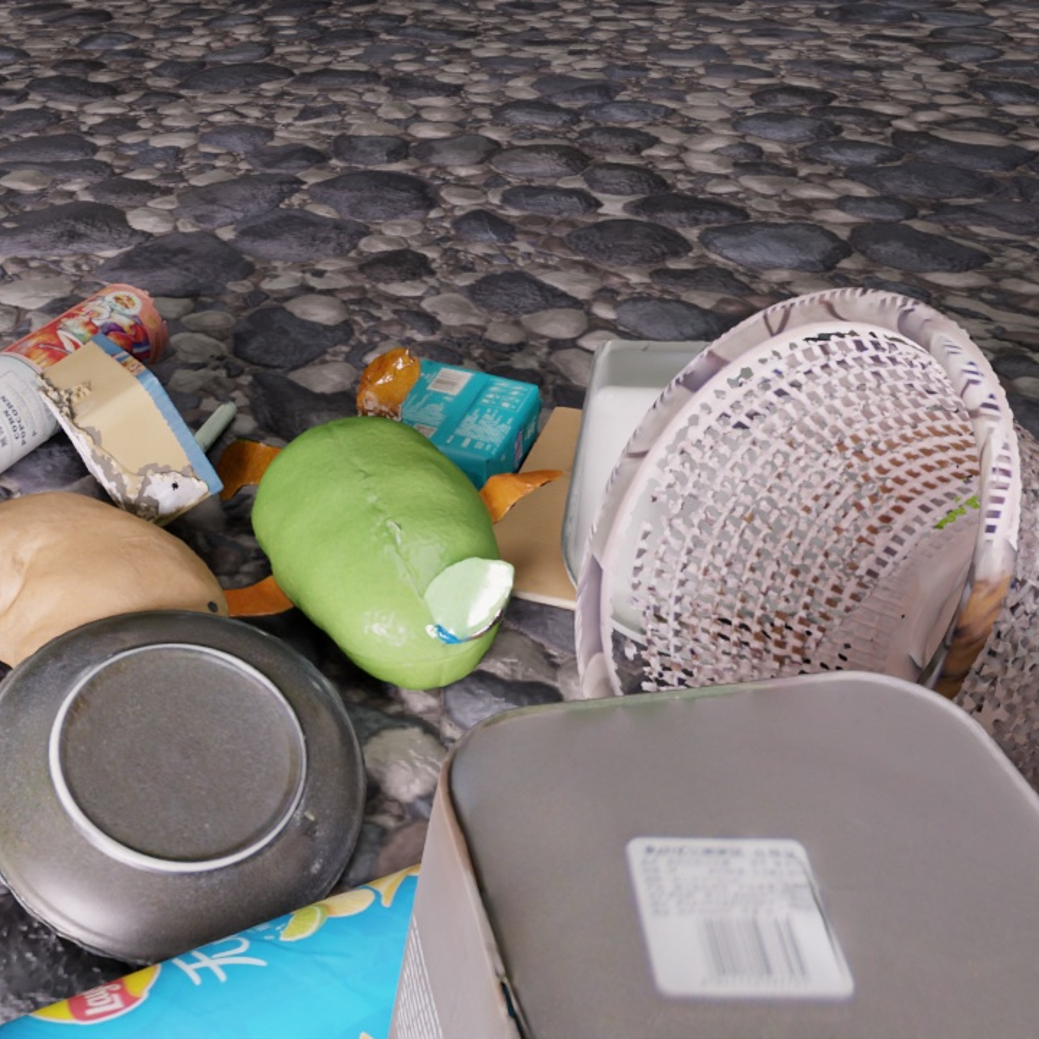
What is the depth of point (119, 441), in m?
0.786
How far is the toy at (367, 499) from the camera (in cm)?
75.3
